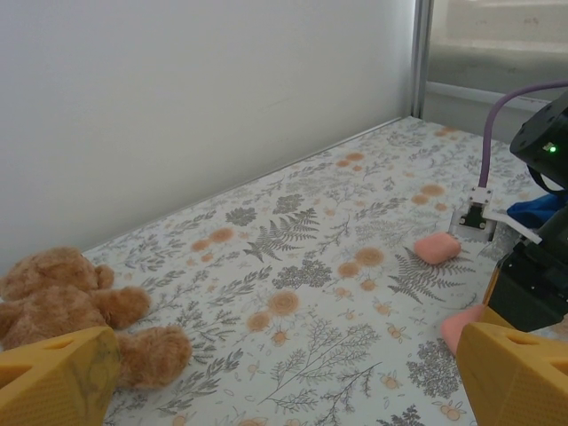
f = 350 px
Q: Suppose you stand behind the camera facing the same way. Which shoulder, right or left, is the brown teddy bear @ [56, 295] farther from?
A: right
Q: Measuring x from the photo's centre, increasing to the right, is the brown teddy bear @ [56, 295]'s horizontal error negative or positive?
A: negative
